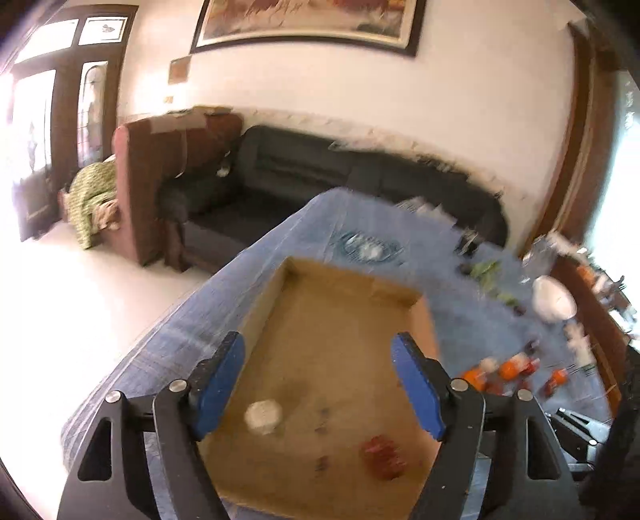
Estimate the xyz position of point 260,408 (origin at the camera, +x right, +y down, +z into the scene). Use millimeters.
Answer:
(-46, 110, 168)

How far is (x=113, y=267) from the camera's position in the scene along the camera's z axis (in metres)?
1.239

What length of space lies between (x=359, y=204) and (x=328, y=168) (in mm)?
821

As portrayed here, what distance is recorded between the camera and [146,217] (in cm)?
116.2

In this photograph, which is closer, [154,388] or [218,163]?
[154,388]

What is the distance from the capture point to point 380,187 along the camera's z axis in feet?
4.332

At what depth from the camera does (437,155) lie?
4.415 feet

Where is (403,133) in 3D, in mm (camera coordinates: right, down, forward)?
(547, -878, 1353)

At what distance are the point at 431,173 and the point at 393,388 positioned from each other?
54.05 inches

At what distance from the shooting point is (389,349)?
284 millimetres

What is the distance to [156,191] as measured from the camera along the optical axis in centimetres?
113.5

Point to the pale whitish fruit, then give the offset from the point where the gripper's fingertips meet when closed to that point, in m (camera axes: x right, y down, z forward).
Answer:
(264, 416), offset (-0.042, 0.080, 0.033)

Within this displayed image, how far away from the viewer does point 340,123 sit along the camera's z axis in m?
1.445

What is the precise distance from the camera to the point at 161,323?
0.782 ft

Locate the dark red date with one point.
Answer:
[382,456]

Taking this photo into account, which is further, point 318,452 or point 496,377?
point 496,377

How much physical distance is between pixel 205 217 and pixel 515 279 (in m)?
1.378

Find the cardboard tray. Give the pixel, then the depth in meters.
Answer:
[424, 320], 0.300 meters

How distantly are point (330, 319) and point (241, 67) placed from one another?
2067mm

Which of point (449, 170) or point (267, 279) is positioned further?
point (449, 170)
